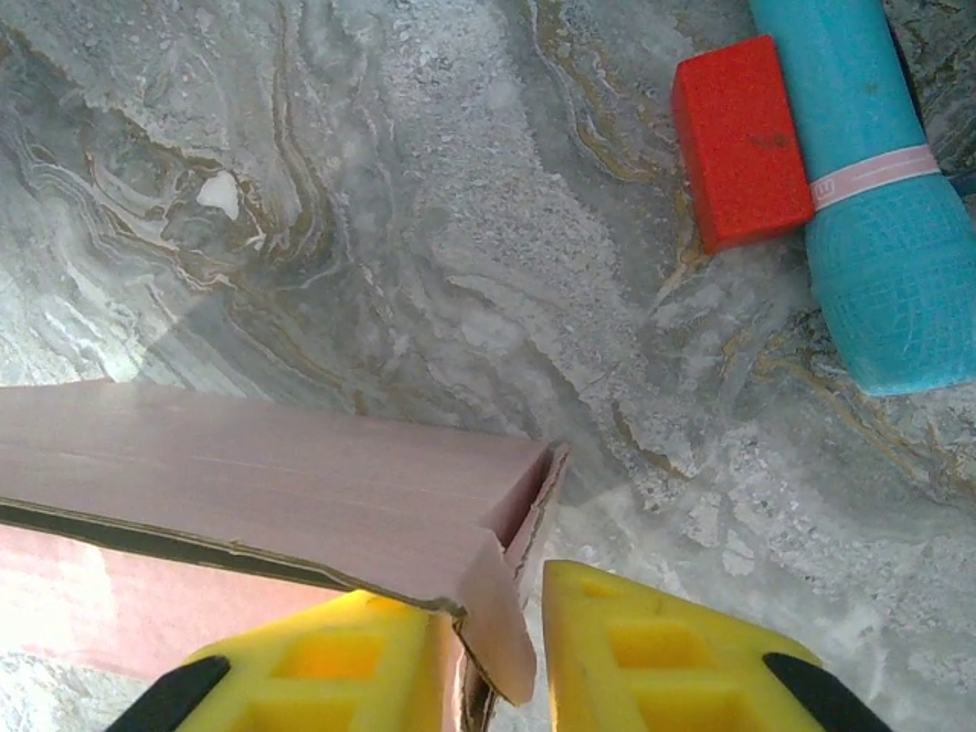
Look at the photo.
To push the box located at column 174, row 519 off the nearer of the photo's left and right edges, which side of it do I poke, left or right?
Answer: Right.
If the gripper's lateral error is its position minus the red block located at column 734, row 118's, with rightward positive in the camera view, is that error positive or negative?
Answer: Negative.
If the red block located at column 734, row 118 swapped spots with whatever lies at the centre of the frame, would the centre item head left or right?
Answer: Right.
